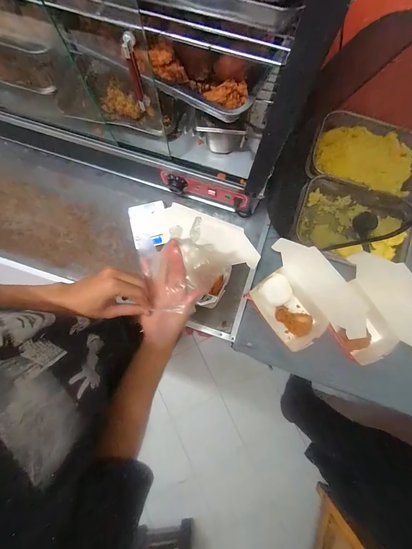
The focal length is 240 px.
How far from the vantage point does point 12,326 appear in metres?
0.258

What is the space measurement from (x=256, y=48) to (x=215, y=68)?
0.158 meters

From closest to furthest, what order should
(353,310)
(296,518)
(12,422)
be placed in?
(12,422)
(353,310)
(296,518)

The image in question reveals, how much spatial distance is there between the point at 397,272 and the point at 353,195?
27.2cm

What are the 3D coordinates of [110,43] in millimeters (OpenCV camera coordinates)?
(-194, -470, 491)

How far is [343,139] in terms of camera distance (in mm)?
648

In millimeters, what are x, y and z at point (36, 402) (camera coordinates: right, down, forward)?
(-158, 120, 226)

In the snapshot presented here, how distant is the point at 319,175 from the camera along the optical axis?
639 mm

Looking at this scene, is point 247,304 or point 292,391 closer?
point 247,304

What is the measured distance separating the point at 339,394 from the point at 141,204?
4.747ft

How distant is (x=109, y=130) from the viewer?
58.7 cm

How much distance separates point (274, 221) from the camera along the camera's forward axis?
66.6 centimetres

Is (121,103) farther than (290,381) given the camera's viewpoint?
No

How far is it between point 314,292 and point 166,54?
1.809 feet

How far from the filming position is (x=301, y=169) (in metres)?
0.635

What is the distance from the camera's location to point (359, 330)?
537mm

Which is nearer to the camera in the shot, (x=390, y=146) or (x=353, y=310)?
(x=353, y=310)

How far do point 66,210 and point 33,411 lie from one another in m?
0.634

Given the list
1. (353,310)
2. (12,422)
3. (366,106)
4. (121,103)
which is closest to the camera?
(12,422)

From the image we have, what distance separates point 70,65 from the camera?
60.0 centimetres

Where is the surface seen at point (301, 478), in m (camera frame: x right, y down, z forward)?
(0.539, 1.155, 1.371)

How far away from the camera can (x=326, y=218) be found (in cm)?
68.2

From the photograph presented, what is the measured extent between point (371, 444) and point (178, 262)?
118.7 centimetres
